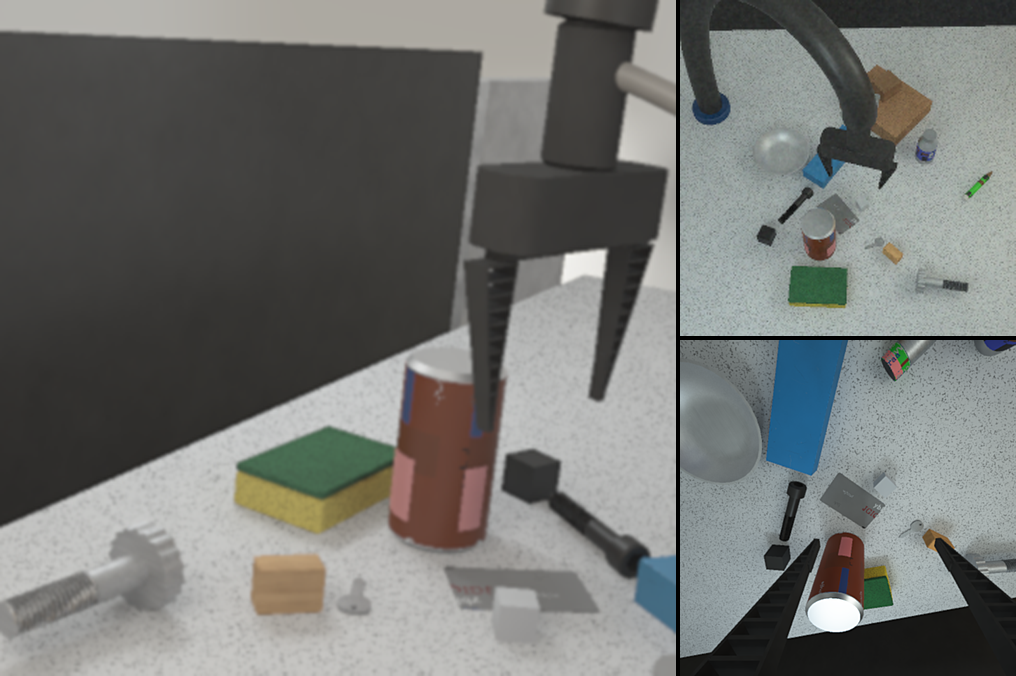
what depth is the can at (838, 585) at
Round it. Answer in a sentence. Answer: The camera sees the can at (838, 585) at a depth of 20 cm.
what is distance of the battery at (903, 356) to the camera
Round it. Answer in a sentence. Answer: The depth of the battery at (903, 356) is 17 cm.
does the cube at (884, 485) sit closer to the lens than the key at (913, 528) does Answer: yep
So is the block at (930, 539) further from the camera than 10 cm, would you say? Answer: yep
does the bolt at (792, 508) sit closer to the lens than point (849, 671) does Answer: yep
How far off is the key at (913, 528) from point (910, 495)? Round it. Answer in a sentence. Answer: Measured point to point, point (910, 495) and the key at (913, 528) are 6 cm apart.
Tell me the distance from the camera to the card at (851, 501). Round it. Answer in a sentence. Answer: The card at (851, 501) lies at roughly 27 cm from the camera.
